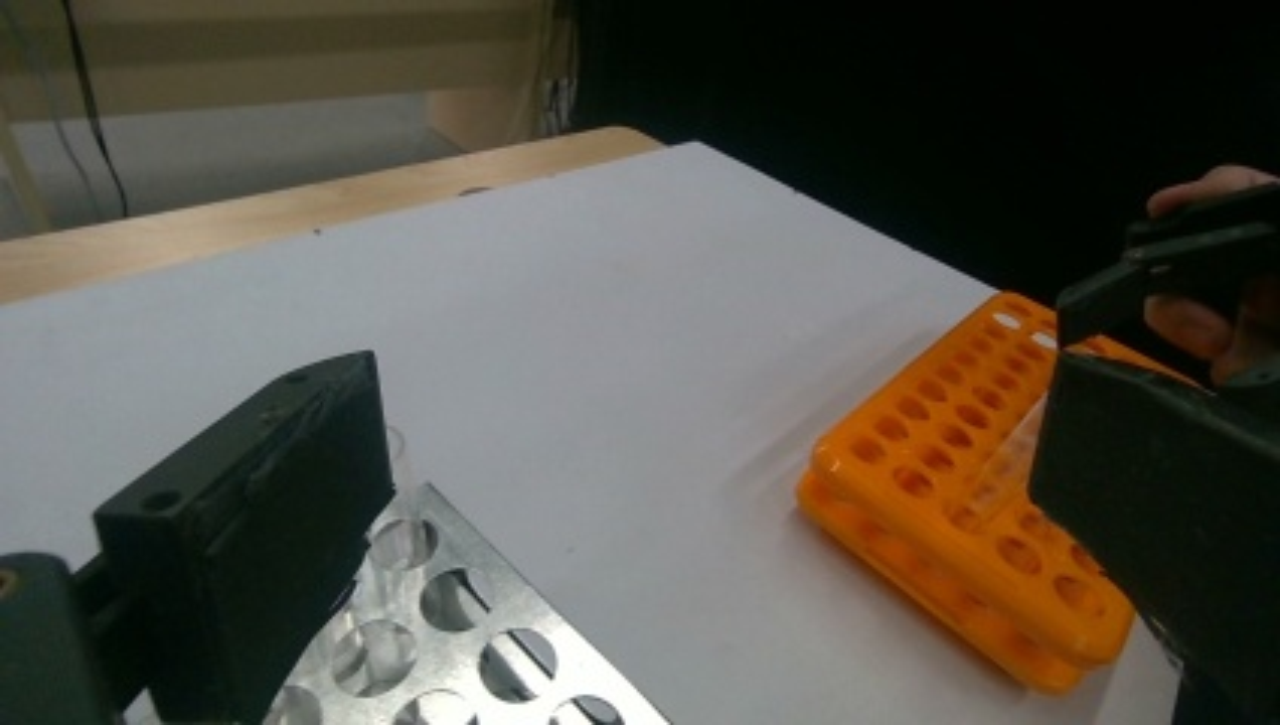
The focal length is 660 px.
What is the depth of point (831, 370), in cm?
40.1
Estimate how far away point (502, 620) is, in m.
0.17
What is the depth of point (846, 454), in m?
0.27
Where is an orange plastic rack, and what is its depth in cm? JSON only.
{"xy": [913, 484], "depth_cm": 27.3}
